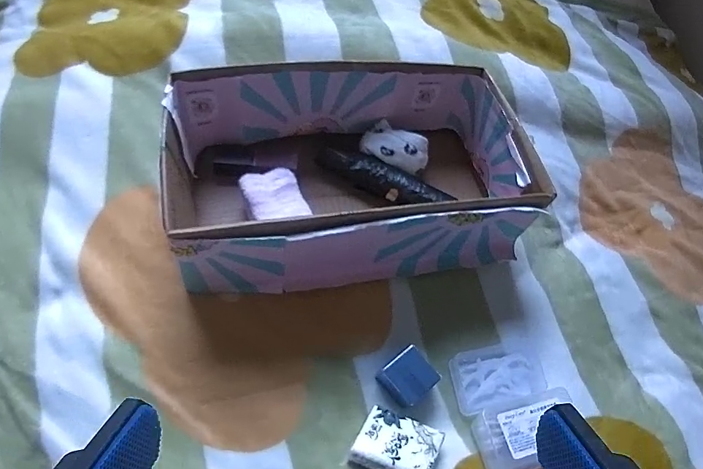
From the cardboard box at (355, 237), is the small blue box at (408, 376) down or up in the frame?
Down
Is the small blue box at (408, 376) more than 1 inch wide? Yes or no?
Yes
